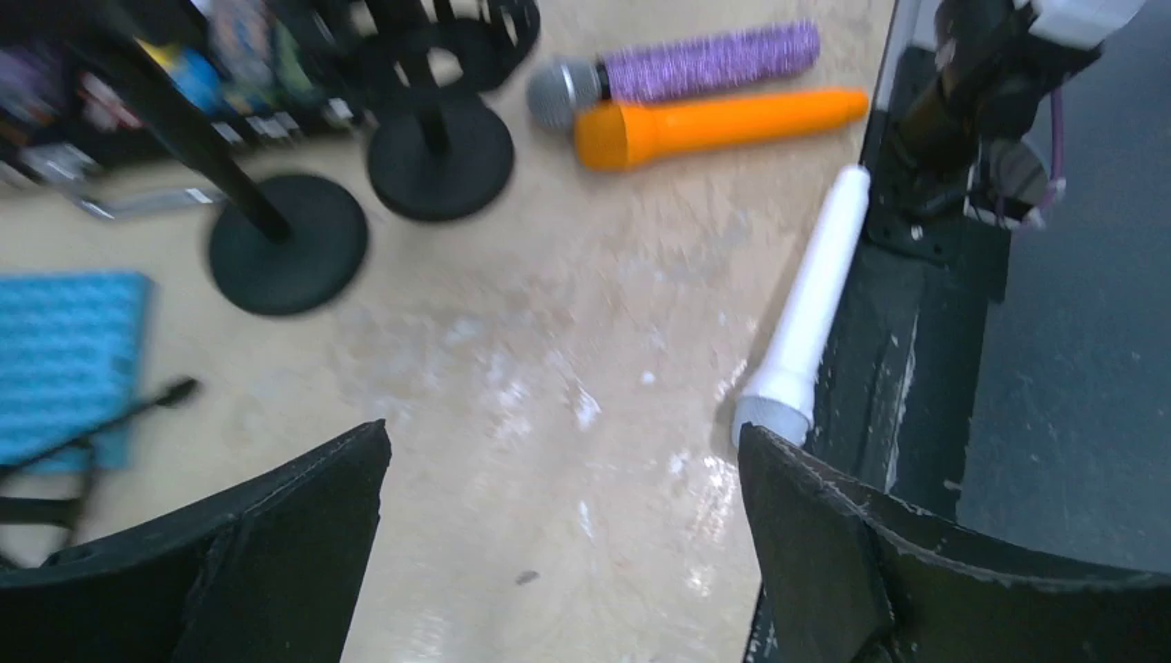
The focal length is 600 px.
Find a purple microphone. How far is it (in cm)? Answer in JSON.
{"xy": [648, 75], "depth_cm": 43.9}
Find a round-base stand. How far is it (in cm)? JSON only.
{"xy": [278, 276], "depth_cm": 39.6}
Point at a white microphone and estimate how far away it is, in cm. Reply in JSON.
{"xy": [773, 404], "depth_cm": 36.3}
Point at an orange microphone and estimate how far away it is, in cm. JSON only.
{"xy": [627, 134], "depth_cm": 41.3}
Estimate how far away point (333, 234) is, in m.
0.408
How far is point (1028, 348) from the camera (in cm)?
42.9
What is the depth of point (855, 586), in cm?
8.4
